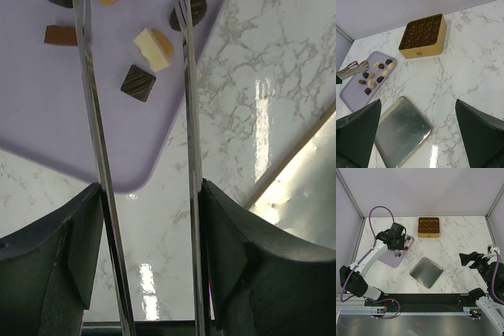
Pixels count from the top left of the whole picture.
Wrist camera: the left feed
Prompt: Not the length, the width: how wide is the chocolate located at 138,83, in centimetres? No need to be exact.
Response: Just about 3 centimetres.

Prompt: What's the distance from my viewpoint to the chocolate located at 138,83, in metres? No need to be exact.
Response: It's 0.28 metres away.

